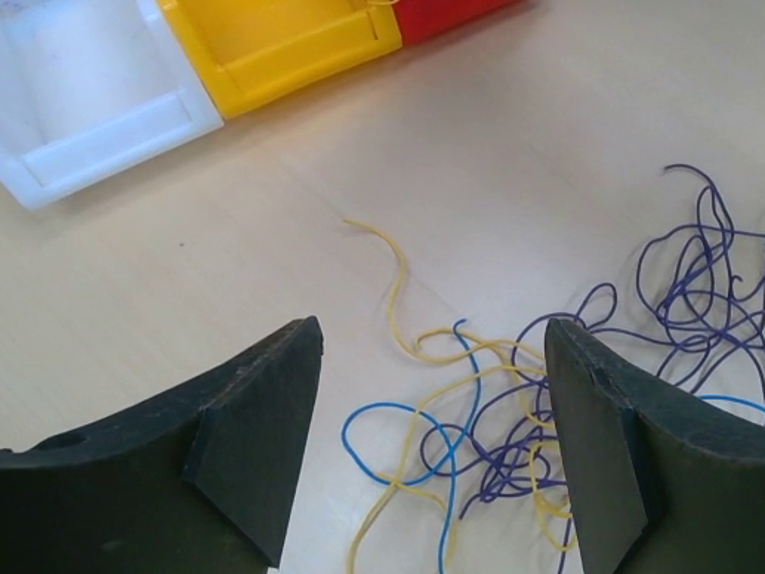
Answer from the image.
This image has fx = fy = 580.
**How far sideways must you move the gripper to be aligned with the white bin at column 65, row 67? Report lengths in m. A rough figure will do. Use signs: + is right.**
-0.26

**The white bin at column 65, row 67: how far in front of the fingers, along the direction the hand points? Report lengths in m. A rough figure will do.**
0.27

